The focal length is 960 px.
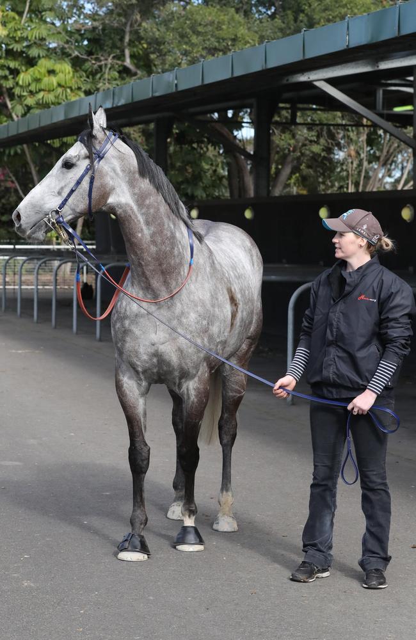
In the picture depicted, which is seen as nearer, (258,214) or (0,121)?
(258,214)

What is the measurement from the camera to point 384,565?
4.78 metres

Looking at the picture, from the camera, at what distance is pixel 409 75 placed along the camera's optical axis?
15.5 meters

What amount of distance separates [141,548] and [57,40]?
86.6 ft

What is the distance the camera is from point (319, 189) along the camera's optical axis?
3700cm

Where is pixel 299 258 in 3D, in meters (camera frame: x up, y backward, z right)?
(1.00, -15.56, 1.47)

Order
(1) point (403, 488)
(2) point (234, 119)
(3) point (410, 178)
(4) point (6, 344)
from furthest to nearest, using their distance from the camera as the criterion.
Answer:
(3) point (410, 178)
(2) point (234, 119)
(4) point (6, 344)
(1) point (403, 488)

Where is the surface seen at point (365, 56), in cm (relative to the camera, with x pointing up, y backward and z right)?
(296, -1084, 178)

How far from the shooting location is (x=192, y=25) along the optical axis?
26875 millimetres

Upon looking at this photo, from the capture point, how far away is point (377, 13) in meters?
9.35

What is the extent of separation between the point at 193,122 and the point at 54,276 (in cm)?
371

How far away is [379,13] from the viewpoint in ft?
30.6

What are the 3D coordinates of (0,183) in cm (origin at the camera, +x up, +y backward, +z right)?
(521, -3672, -792)

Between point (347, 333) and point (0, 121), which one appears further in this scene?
point (0, 121)

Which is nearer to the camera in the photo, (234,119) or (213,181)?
(234,119)

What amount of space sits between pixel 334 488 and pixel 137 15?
27679 mm

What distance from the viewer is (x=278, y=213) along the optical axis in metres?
16.0

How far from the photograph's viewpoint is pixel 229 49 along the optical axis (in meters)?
26.8

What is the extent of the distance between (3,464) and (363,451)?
11.0ft

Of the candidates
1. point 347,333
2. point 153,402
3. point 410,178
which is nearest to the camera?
point 347,333

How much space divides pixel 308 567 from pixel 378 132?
91.6ft

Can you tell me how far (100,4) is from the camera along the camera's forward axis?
2952 cm

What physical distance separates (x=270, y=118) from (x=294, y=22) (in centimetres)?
1383
